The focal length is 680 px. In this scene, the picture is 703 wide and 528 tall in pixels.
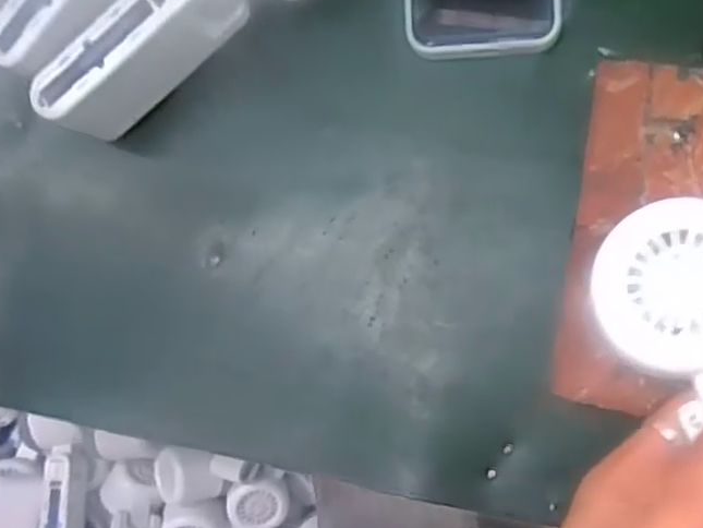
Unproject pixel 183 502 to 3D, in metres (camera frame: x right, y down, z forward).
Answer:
(-0.151, 0.225, 0.667)

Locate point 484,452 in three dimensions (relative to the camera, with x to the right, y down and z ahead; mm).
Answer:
(62, 88, 309)

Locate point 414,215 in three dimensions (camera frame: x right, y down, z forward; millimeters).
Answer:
(33, -23, 337)

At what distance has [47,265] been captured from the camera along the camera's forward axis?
39.0 centimetres

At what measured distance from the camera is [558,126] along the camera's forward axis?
1.049 ft

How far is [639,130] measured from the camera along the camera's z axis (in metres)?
0.272

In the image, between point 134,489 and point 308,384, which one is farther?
point 134,489

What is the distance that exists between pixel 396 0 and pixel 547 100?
3.42 inches

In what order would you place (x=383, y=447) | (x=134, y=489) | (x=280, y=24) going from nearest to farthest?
(x=383, y=447), (x=280, y=24), (x=134, y=489)

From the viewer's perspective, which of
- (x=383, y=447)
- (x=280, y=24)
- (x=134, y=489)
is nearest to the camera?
(x=383, y=447)

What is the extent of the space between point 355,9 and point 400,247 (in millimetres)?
115

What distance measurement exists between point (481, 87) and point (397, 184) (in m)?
0.061

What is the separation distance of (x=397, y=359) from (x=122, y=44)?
7.26 inches

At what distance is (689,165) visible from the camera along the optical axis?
0.864 ft

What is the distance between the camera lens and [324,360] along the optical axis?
34.0cm

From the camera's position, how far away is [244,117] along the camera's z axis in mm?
368

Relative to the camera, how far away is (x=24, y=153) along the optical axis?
1.306 feet

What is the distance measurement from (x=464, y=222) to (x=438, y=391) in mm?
82

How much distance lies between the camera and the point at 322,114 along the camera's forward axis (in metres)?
0.354

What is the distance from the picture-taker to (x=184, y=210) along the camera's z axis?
37.2cm

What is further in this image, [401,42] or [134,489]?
[134,489]

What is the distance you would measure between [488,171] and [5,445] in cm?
59.7
